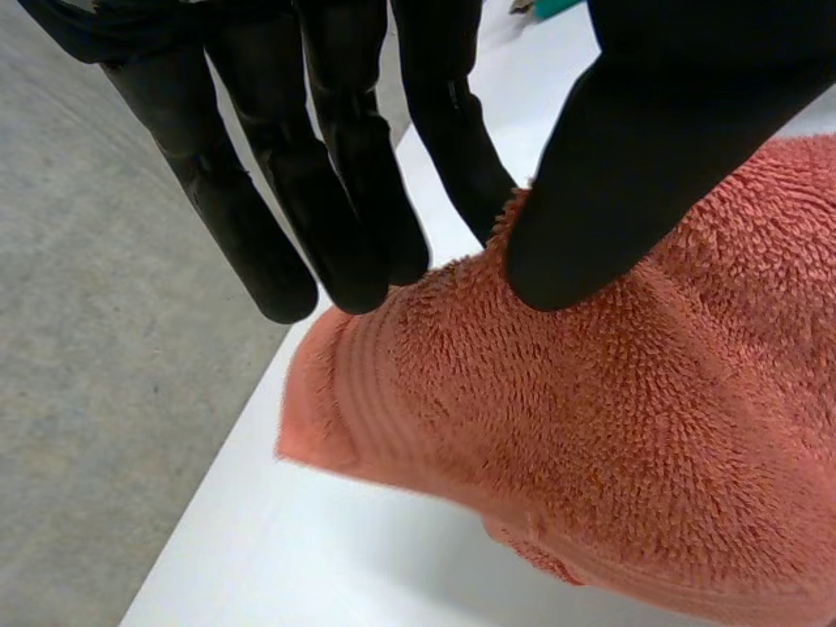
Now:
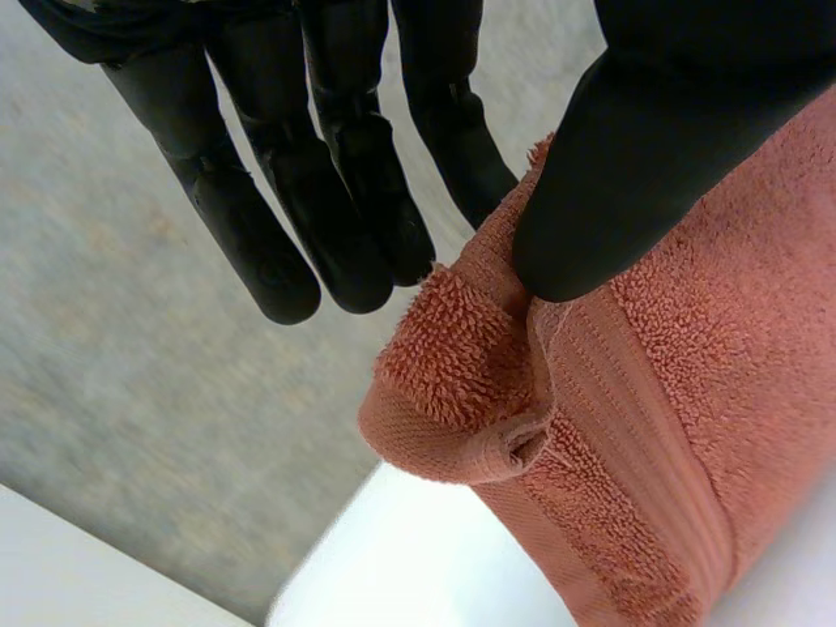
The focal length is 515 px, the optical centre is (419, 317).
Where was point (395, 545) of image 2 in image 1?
[202, 605]
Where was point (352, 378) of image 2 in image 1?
[119, 410]
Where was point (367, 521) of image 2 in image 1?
[166, 583]
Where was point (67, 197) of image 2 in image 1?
out of view
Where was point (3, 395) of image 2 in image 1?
out of view
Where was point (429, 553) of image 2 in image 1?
[244, 603]
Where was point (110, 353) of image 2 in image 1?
out of view
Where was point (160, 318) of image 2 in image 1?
out of view
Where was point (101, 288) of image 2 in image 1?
out of view
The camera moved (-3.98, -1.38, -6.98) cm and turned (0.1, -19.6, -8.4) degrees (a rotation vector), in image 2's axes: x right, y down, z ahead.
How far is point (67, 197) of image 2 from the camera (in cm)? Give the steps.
Match in image 1: out of view, so can't triangulate
Estimated depth ≈ 52.7 cm
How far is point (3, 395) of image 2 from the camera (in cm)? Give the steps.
Match in image 1: out of view, so can't triangulate
Estimated depth ≈ 54.1 cm
